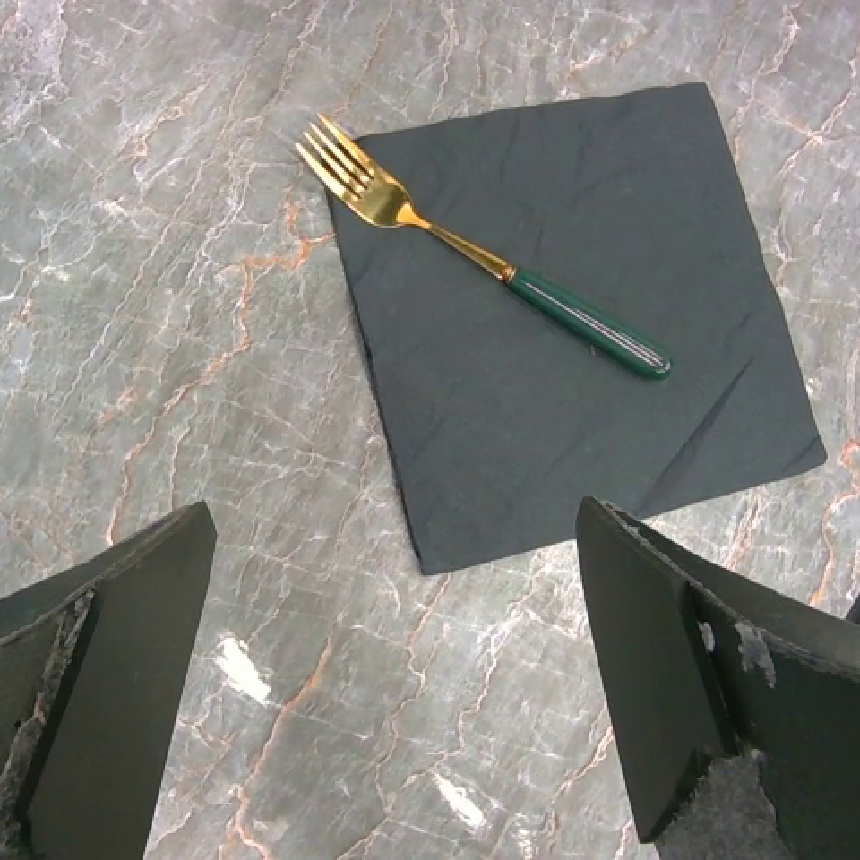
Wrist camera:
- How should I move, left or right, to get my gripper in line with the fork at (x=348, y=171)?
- left
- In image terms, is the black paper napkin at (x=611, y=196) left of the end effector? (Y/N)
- N
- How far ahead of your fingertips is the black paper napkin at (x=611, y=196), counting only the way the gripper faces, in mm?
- 215 millimeters
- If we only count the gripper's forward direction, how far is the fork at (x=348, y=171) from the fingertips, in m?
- 0.21 meters
